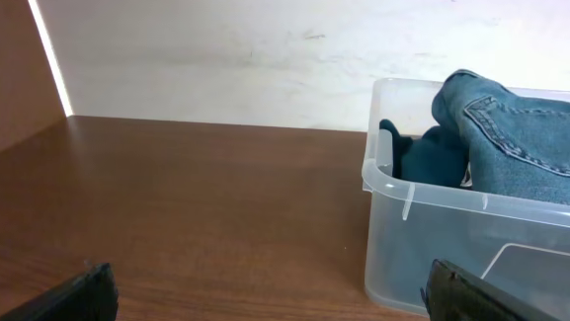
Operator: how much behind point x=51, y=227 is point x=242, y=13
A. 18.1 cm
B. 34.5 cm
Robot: A
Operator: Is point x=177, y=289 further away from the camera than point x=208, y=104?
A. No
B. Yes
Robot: A
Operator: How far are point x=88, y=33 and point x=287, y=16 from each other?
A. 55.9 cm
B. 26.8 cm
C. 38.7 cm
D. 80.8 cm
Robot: C
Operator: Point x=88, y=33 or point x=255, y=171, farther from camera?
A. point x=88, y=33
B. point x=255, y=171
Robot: A
